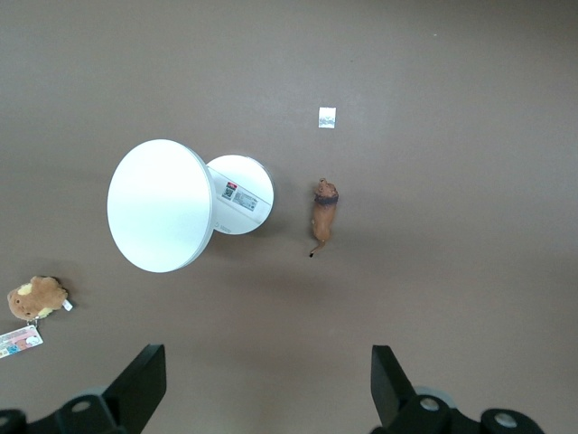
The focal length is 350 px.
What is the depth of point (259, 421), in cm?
61.6
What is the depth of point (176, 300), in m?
0.577
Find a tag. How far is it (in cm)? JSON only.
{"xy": [24, 338], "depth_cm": 58.5}
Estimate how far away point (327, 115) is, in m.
0.522
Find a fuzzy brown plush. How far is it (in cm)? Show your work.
Position in the image: (32, 300)
Edges: (27, 283), (47, 315)
Apparent size = √((47 − 27)² + (315 − 283)²) = 38 px
True size ≈ 5.8 cm
Distance from the camera = focal length × true size ÷ apparent size = 350 × 5.8 ÷ 38 = 53.4 cm
